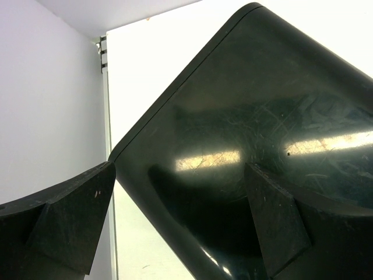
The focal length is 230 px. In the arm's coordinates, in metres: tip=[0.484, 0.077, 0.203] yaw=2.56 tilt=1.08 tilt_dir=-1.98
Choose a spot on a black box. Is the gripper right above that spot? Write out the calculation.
Black box: at (244, 116)
Where the gripper would land: (187, 169)
Error right in the picture ≈ 0.042 m
Error up in the picture ≈ 0.035 m
Picture right, in the arm's axes = (cos(yaw), sin(yaw)) = (cos(2.56), sin(2.56)) = (-0.836, 0.549)
Picture up, in the arm's axes = (-sin(yaw), cos(yaw)) = (-0.549, -0.836)
Move = error right * picture right + error up * picture up = 0.042 * (-0.836, 0.549) + 0.035 * (-0.549, -0.836) = (-0.054, -0.006) m
Goal = tip + move = (0.484, 0.077) + (-0.054, -0.006) = (0.430, 0.071) m
Distance to move = sqrt((-0.054)^2 + (-0.006)^2) = 0.054 m
Lined up (within 0.02 m)? 0.054 >= 0.02, so no
